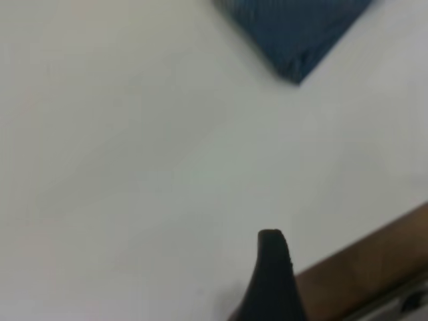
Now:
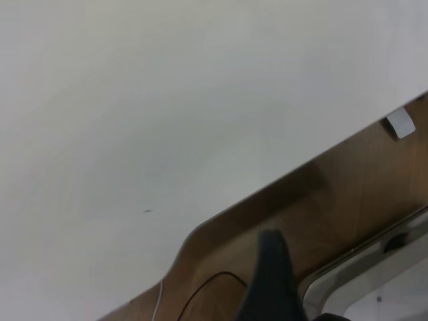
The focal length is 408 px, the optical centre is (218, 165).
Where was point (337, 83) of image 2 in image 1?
[349, 201]
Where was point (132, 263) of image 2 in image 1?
out of view
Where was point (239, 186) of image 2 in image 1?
hidden
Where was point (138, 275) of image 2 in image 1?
out of view
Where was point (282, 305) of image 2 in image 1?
on the gripper
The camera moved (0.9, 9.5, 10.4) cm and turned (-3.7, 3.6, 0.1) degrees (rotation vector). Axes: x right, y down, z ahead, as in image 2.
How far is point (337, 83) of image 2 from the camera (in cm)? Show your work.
Match in image 1: (349, 201)
Lens distortion: small
With the camera's turn undone = (349, 201) rotated by (3.7, -3.6, -0.1) degrees = (321, 174)
Disparity in y = 174 − 83 = 91 px
Pixels from centre = 174 − 165 = 9 px
Depth = (focal length × move down − pixels from centre × move ahead) / disparity = (408 × 9.5 − 9 × 10.4) / 91 = (3876 − 93.6) / 91 = 3782.4 / 91 = 41.6 cm
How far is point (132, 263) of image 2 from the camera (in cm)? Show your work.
Match in image 1: out of view, so can't triangulate
Depth ≈ 37.4 cm
